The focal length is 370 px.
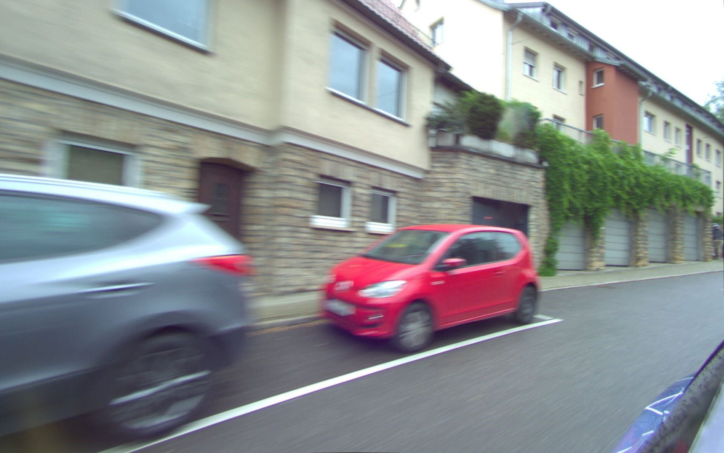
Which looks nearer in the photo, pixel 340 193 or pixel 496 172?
pixel 340 193

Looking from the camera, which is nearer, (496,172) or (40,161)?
(40,161)

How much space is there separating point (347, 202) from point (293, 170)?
5.45 feet

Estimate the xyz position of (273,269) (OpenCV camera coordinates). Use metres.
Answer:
(-1.53, 0.84, 6.89)

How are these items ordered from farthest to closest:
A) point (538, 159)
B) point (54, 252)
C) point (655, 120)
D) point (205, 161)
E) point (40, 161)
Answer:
point (655, 120) > point (538, 159) > point (205, 161) > point (40, 161) > point (54, 252)

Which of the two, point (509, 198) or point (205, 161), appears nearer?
point (205, 161)

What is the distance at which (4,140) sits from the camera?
180 inches

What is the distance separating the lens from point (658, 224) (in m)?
15.0

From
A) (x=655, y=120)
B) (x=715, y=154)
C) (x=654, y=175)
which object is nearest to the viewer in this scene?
(x=654, y=175)

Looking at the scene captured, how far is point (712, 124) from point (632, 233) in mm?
27108

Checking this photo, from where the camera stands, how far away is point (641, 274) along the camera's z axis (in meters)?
11.4

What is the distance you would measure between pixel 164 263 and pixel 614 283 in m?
10.8

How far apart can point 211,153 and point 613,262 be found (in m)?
13.9

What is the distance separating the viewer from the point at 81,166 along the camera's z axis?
5.39 meters

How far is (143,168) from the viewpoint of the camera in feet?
18.6

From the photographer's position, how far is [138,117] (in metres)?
5.60

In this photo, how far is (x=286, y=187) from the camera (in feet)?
22.6

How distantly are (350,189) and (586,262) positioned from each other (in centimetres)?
921

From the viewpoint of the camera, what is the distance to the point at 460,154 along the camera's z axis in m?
9.66

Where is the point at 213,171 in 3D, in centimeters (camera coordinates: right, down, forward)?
(-259, -87, 672)

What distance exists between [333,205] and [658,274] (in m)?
10.4

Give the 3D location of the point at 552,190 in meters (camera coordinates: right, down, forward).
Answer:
(5.82, -0.90, 11.16)

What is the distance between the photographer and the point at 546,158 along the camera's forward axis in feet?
36.4
